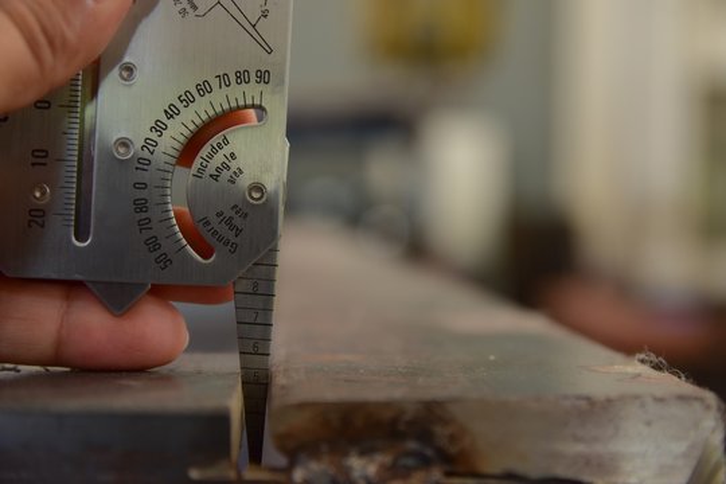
(1) Where along the depth axis is the ruler scale at (x=256, y=344), counting from the camera? Measure in centimeters. Digits only.
Solution: 25.9
